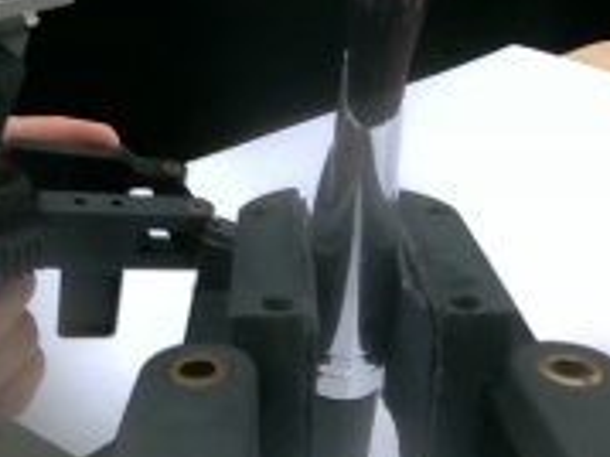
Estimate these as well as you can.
Please report the distance between the lens and the surface at (219, 363). Round it. Answer: 3 inches
How far from the camera would you say the surface at (594, 114) is? Round it. Answer: 18 inches
Is the surface at (441, 431) less than 2.3 inches from the camera? Answer: no
The surface at (148, 32) and the surface at (165, 182): which is further from the camera? Answer: the surface at (148, 32)
From where the camera sits, does the surface at (356, 322) lie nearer than the surface at (274, 15)? Answer: yes
Measure the surface at (594, 114) to the surface at (219, 363), straight line. Round it. Answer: 18 inches
If you measured straight from the surface at (441, 431) to the surface at (165, 182) with a ruler, what would you get? Round it. Answer: 7 inches
